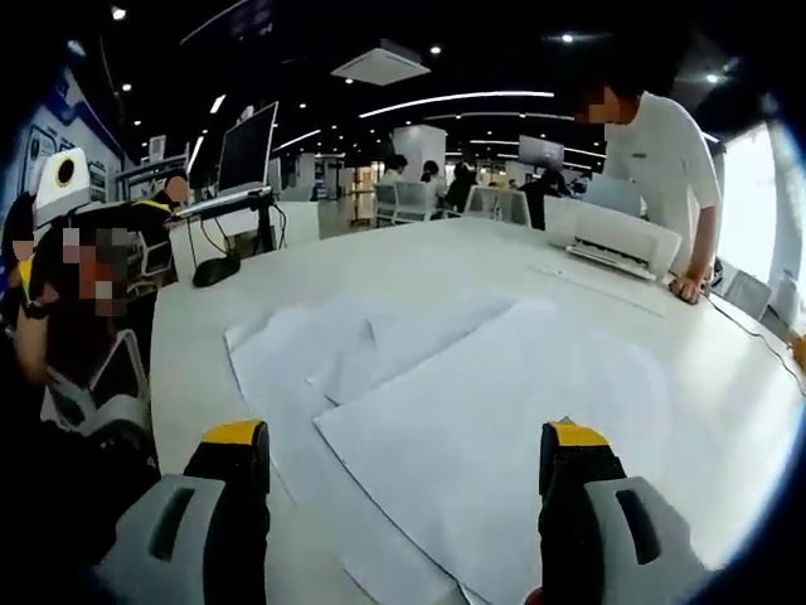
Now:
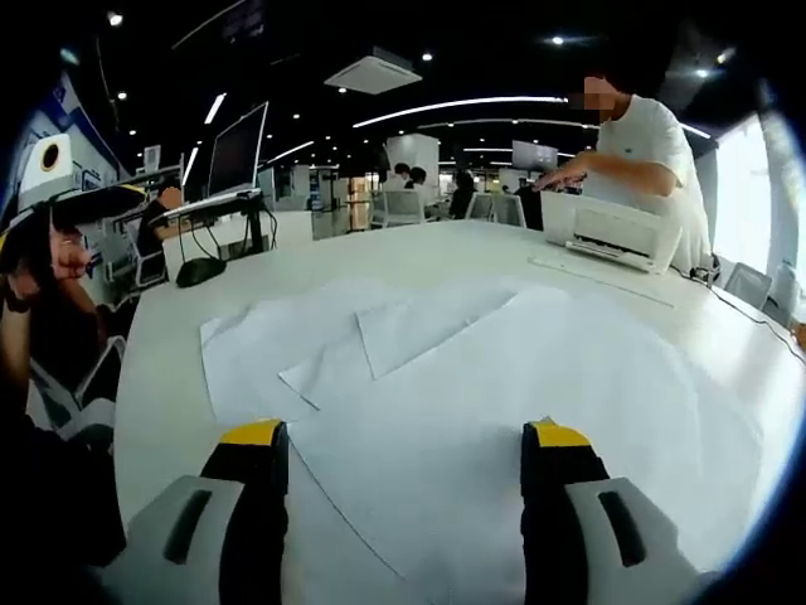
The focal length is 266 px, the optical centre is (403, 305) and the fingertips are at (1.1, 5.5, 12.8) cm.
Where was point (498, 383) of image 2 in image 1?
[494, 388]
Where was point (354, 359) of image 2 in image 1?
[369, 363]
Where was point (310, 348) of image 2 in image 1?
[329, 352]
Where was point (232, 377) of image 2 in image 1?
[263, 380]
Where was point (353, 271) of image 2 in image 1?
[363, 275]
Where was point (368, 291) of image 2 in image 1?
[378, 298]
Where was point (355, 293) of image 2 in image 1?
[366, 299]
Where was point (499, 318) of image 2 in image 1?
[499, 327]
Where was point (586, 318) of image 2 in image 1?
[578, 329]
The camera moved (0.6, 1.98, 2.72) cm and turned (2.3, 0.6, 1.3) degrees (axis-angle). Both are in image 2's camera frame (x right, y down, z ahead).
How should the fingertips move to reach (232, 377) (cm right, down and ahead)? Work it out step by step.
Same point in image 1: (263, 380)
Lens distortion: too large to triangulate
Estimated depth ~ 14.6 cm
Right of the camera ~ -11.5 cm
Down from the camera ~ 4.8 cm
From the fingertips = (right, down, depth) - fingertips = (-11.5, 4.8, 14.6) - (1.1, 5.5, 12.8) = (-12.6, -0.7, 1.8) cm
Between the fingers? no
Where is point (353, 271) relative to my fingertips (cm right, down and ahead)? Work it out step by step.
Same point in image 1: (363, 275)
Lens distortion: small
Without the rotation = (363, 275) rotated by (-2.3, -0.6, -1.3) degrees = (360, 287)
Disparity in y = 287 - 271 = 16 px
Pixels from centre = 287 - 305 = -18 px
Depth = (focal length * move down - pixels from centre * move ahead) / disparity = (266 * 1.98 - (-18) * 2.72) / 16 = (526.68 - (-48.96)) / 16 = 575.64 / 16 = 36.0 cm
Right of the camera ~ -7.0 cm
Down from the camera ~ -4.7 cm
From the fingertips = (right, down, depth) - fingertips = (-7.0, -4.7, 36.0) - (1.1, 5.5, 12.8) = (-8.1, -10.2, 23.2) cm
Between the fingers? no
